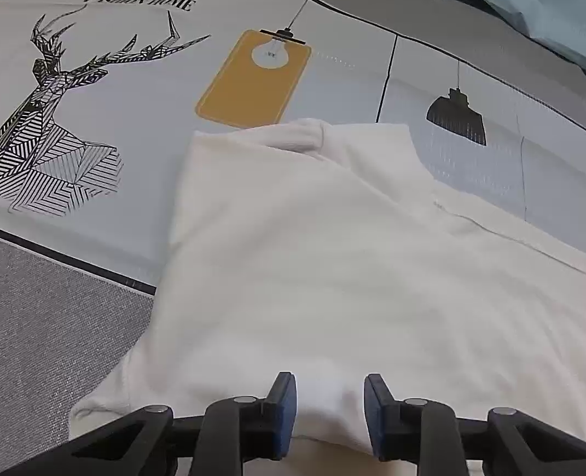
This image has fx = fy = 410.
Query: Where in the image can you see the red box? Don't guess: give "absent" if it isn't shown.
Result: absent
